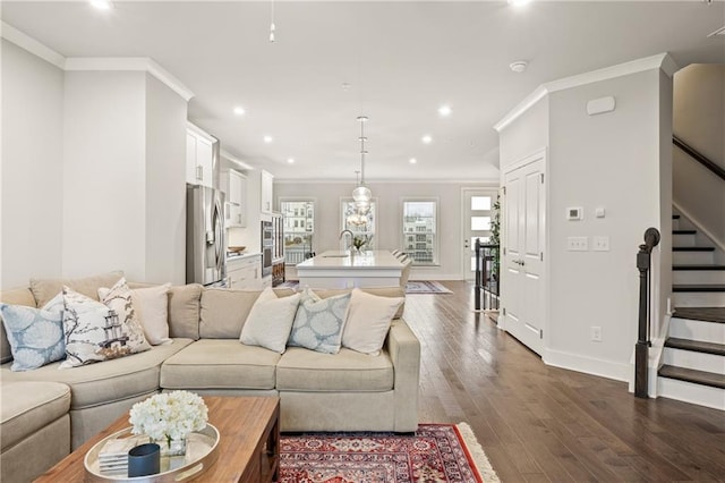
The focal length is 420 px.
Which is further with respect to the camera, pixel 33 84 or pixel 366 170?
pixel 366 170

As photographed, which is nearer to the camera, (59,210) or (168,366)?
(168,366)

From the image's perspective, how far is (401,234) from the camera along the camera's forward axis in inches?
449

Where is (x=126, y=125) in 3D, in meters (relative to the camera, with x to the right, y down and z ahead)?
(-2.05, -1.01, 3.68)

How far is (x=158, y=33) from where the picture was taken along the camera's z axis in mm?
3178

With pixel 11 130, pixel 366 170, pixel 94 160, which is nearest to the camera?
pixel 11 130

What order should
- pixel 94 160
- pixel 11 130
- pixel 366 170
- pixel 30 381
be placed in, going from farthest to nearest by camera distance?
pixel 366 170 > pixel 94 160 > pixel 11 130 > pixel 30 381

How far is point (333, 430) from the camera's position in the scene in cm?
263

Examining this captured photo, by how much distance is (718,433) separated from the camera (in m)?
2.73

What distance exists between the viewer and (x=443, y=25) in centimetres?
303

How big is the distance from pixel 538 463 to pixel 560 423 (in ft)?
2.01

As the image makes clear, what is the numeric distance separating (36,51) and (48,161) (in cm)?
85

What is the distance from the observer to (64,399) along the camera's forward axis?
224cm

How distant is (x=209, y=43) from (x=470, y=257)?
9.19 m

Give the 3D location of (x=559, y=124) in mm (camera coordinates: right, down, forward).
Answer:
(1948, -1162, 4203)

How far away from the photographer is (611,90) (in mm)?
3881

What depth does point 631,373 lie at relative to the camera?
11.4 ft

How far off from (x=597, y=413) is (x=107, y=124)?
4.55 m

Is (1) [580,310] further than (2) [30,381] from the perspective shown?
Yes

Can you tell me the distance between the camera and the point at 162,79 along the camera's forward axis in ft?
12.9

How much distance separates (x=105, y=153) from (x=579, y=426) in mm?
4277

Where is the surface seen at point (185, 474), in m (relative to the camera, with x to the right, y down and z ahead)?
(-0.62, 0.81, 1.48)

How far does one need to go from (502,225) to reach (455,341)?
68.5 inches
